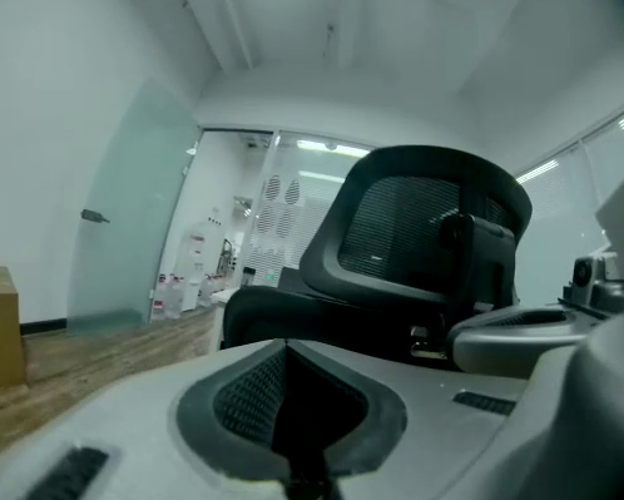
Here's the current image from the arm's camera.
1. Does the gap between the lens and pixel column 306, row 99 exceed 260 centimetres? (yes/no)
no
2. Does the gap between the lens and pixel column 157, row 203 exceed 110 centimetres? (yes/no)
yes
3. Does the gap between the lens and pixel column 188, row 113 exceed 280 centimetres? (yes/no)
no
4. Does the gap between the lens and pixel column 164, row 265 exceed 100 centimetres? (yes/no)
yes
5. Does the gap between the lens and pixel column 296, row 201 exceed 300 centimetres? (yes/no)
no
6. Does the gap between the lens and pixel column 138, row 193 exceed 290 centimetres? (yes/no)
no
